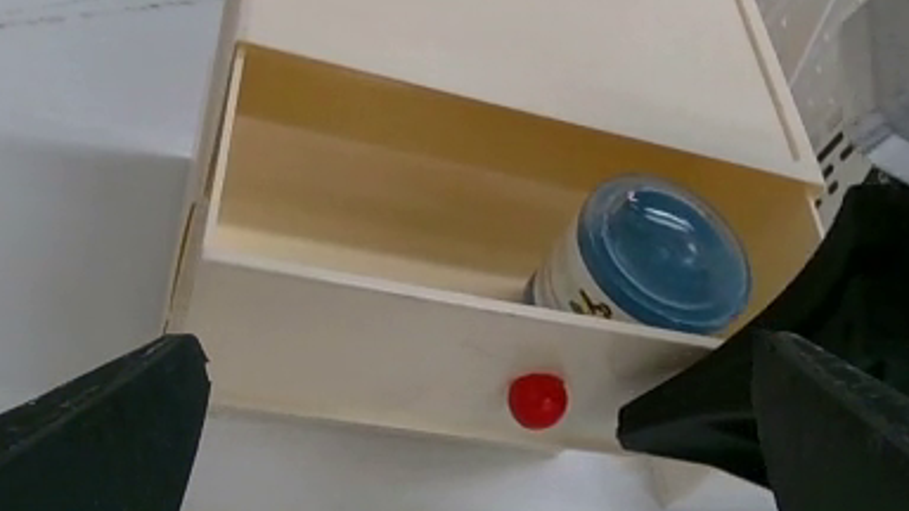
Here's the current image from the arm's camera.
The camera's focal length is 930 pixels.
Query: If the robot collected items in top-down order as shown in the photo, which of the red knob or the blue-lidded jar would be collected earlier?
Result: the blue-lidded jar
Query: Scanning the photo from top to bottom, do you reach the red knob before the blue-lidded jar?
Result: no
